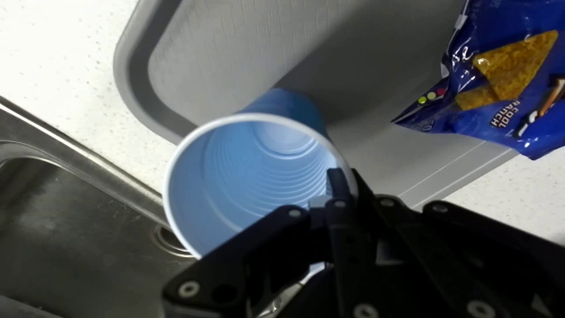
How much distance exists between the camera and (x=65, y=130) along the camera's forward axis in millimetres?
286

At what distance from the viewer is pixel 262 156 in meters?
0.235

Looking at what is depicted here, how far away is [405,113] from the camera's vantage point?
0.227 m

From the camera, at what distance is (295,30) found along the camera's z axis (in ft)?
0.728

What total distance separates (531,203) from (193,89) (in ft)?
1.098

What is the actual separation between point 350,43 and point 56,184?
0.407 metres

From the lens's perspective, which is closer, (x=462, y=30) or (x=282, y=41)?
(x=462, y=30)

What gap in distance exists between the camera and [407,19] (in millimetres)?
213

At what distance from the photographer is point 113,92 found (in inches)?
10.25

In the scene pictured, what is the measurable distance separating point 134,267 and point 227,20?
446 mm

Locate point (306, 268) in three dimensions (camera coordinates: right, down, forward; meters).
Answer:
(0.009, 0.043, 0.126)

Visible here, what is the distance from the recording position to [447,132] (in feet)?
0.766

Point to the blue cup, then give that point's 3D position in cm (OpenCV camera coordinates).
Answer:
[238, 172], at (-2.9, 0.8, 20.8)

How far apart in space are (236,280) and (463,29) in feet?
0.647

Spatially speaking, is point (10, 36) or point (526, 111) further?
point (10, 36)

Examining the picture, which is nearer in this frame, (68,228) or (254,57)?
(254,57)

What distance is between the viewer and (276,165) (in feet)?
0.766

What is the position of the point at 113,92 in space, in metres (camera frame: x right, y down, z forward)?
(-0.137, -0.053, 0.260)
